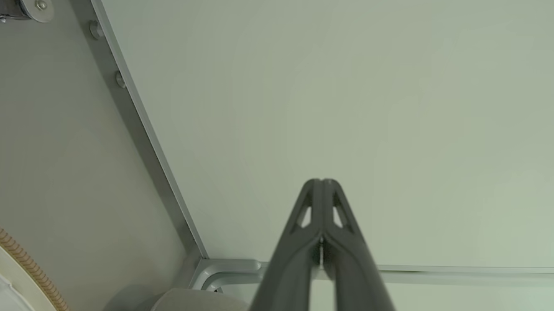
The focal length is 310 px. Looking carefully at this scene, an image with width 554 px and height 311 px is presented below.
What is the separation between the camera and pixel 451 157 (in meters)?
0.59

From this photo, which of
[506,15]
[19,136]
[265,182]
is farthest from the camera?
[265,182]

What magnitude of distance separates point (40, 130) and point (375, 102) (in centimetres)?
58.8

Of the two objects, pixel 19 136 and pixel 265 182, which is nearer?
pixel 19 136

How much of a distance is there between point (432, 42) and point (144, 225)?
0.75 meters

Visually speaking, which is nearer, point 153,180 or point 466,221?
point 466,221

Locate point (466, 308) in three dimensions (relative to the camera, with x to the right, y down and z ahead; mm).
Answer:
(587, 475, 838)

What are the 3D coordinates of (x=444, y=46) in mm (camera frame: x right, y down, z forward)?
(284, -186, 487)

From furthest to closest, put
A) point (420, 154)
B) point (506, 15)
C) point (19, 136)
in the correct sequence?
point (420, 154) > point (19, 136) > point (506, 15)

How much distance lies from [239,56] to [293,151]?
0.22 m

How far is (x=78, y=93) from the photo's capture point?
2.020 feet

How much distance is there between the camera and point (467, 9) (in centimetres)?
45.0

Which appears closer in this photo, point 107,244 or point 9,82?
point 9,82

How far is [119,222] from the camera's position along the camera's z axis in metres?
0.70

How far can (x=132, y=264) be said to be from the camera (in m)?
0.73

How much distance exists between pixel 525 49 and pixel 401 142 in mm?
260

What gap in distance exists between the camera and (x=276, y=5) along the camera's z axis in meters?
0.52

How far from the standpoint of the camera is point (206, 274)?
934mm

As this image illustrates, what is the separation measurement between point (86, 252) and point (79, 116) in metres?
0.27

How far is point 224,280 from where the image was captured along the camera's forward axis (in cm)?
93.3

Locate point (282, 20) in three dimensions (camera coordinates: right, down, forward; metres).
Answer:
(0.012, -0.231, 0.526)

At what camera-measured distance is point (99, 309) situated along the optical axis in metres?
0.63

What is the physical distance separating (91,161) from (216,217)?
31.4 centimetres
